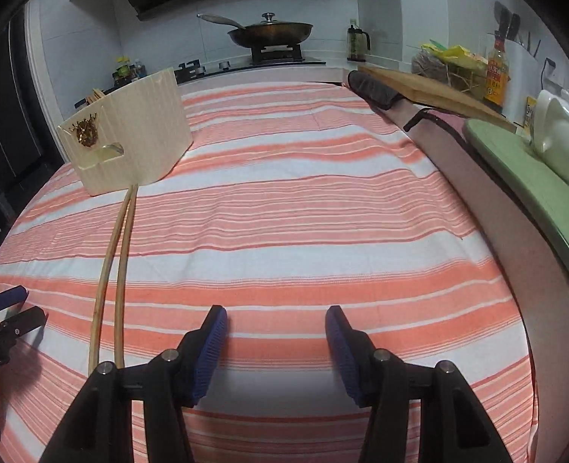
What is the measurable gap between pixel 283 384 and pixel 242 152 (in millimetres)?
240

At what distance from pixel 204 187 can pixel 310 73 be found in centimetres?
52.8

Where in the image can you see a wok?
(271,32)

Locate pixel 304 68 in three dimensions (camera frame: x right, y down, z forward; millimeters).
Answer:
(58, -449, 524)

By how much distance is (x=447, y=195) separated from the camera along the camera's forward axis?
17.4 cm

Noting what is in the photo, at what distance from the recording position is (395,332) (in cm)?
10.8

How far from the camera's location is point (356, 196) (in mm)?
187

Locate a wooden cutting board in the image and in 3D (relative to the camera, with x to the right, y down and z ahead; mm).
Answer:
[426, 87], at (216, -223, 253)

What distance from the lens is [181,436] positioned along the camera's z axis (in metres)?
0.04

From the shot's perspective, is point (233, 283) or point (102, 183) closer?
point (233, 283)

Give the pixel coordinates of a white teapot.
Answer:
[554,134]

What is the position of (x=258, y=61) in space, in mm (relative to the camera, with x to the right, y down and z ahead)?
(-89, -645, 697)

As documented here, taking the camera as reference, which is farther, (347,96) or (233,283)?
(347,96)

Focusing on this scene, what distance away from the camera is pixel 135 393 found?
0.06m

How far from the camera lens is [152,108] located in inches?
8.01

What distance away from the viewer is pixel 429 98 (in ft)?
0.70

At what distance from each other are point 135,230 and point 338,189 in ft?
0.62

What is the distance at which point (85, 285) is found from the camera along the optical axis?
0.14m

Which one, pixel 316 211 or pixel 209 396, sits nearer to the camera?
pixel 209 396

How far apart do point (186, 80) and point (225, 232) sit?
0.75 m

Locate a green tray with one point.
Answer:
[524, 175]
